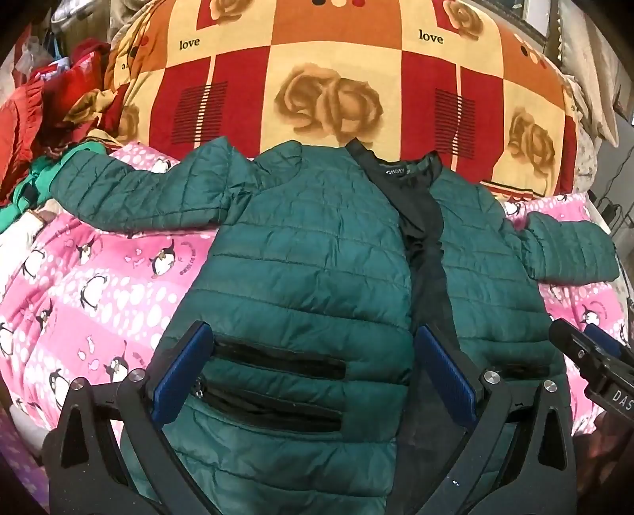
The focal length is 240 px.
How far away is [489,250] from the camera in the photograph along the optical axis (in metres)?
0.294

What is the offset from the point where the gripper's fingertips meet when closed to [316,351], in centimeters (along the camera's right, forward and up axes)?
(0.2, 5.0, -3.6)

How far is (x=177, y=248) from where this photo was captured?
0.262m

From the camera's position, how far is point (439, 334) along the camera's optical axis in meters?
0.096

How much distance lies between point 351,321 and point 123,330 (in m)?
0.231

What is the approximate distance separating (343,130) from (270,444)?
459mm

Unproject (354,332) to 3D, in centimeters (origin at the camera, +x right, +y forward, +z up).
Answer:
(3.2, 19.2, -5.9)

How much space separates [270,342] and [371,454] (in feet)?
0.380

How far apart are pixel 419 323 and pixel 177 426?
21.9cm

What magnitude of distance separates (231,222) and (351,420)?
0.227 m

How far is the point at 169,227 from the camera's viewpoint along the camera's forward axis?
0.819ft

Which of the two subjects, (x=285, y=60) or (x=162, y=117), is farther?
(x=162, y=117)

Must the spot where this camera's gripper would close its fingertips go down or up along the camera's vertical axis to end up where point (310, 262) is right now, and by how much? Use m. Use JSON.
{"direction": "up", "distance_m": 0.032}

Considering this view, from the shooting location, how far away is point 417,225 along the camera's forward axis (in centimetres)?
29.1

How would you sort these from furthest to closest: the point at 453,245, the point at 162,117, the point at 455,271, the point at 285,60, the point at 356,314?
1. the point at 162,117
2. the point at 285,60
3. the point at 453,245
4. the point at 455,271
5. the point at 356,314

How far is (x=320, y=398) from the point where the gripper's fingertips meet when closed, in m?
0.069

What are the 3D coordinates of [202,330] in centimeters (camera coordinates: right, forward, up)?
(-5.1, 10.1, -3.3)

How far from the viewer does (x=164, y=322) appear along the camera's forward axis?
0.638ft

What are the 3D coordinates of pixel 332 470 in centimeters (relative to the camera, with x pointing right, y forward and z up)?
(1.2, 11.8, -14.1)

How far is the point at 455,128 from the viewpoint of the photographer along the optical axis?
382 millimetres

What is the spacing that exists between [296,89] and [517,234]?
1.541ft

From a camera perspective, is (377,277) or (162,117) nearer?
(377,277)

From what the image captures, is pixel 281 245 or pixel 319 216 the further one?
pixel 319 216

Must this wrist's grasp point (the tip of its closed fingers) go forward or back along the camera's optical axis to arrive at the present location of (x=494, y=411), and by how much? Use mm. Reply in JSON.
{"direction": "back", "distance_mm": 82}

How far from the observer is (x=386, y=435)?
136mm

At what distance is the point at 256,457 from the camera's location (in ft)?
0.399

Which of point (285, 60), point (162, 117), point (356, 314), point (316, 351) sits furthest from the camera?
point (162, 117)
